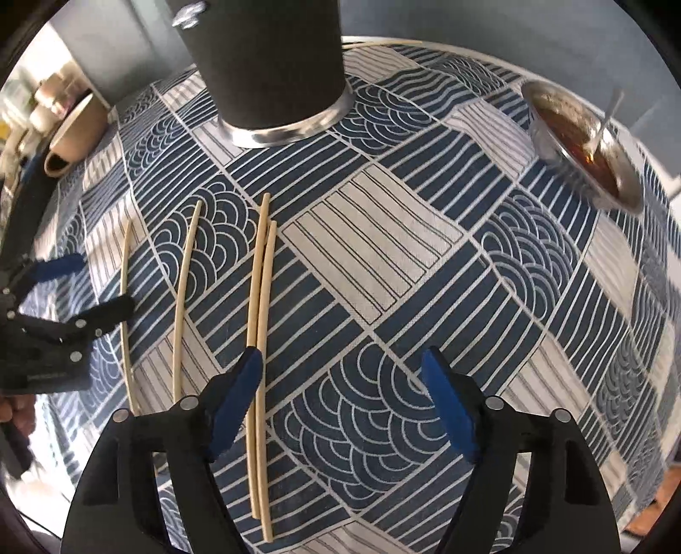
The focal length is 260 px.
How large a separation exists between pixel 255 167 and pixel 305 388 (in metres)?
0.14

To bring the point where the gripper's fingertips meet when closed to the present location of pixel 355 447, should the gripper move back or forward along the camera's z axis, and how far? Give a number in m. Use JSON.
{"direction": "back", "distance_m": 0.019}

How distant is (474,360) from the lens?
0.12 meters

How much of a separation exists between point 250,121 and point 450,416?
20.1 centimetres

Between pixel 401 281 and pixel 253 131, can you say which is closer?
pixel 401 281

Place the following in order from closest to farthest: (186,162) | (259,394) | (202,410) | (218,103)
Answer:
(202,410) < (259,394) < (218,103) < (186,162)

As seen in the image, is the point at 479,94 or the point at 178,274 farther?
the point at 479,94

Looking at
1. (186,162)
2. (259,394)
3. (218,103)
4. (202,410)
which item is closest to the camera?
(202,410)

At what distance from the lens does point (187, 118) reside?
0.616 feet

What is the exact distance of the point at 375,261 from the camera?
13.5 centimetres

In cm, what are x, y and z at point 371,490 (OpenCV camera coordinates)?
(1.6, 10.5, 10.3)

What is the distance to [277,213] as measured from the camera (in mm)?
148

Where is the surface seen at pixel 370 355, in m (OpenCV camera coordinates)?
(0.015, 0.034, 0.123)

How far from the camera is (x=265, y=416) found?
0.12 meters

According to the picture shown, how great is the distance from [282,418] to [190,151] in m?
0.21

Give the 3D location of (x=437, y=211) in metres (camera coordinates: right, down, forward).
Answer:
(0.057, -0.042, 0.141)

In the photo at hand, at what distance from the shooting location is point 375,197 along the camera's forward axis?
0.480 feet

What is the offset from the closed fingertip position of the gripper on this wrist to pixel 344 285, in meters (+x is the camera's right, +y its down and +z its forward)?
(0.001, -0.035, 0.004)

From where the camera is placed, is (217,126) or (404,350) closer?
(404,350)

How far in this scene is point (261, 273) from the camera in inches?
5.41

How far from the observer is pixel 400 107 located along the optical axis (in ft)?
0.56

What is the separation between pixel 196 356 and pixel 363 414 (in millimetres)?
96

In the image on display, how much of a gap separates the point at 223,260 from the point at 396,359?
0.11m

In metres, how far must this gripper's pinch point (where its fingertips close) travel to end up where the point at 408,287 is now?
0.05

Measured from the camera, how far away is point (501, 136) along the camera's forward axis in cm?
15.8

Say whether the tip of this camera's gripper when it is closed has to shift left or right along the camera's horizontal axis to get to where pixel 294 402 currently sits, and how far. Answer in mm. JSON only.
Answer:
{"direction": "left", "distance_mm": 23}

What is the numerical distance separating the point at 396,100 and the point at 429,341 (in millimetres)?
185
